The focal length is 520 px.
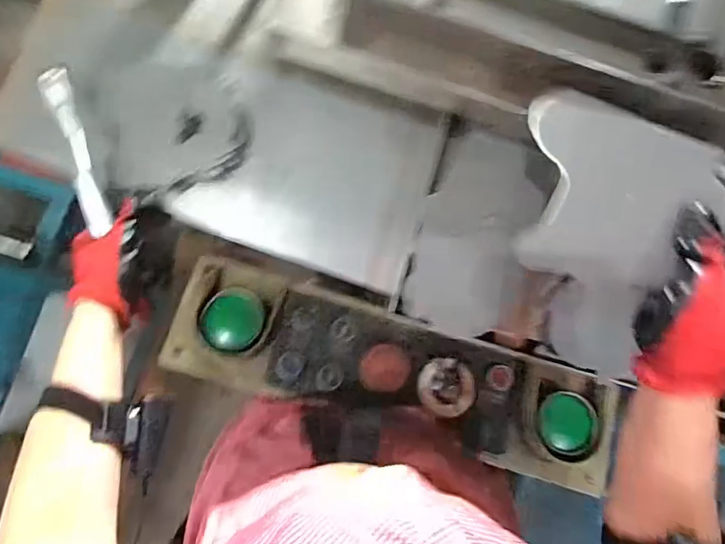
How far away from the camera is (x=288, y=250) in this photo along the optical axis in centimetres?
60.0

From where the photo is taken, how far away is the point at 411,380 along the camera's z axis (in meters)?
0.645

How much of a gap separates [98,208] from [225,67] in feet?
0.692

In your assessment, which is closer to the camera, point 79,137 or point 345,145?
point 79,137

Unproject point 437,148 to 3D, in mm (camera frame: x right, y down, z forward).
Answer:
(76, -130, 530)

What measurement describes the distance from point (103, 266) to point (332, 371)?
0.929 feet

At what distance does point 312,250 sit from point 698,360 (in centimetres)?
38.6

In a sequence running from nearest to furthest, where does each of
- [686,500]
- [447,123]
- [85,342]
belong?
[686,500]
[85,342]
[447,123]

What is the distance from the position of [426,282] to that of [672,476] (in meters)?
0.252

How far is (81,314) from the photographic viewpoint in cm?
47.0

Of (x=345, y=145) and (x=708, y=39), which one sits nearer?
(x=708, y=39)

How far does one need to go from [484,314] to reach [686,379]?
18.8 centimetres

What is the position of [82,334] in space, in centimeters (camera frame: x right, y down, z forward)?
(-25.6, 5.6, 46.9)

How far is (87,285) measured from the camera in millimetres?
486

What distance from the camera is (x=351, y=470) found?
403mm

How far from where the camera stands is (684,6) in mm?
393

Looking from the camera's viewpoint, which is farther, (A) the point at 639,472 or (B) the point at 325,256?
(B) the point at 325,256

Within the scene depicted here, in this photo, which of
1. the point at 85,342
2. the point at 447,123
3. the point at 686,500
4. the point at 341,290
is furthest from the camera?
the point at 341,290

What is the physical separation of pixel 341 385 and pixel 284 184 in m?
0.249

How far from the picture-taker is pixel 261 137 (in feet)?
1.917

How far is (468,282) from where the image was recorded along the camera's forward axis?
1.703 ft

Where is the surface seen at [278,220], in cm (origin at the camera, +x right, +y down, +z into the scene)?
(-9.9, -6.2, 59.8)

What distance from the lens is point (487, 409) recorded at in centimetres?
65.5
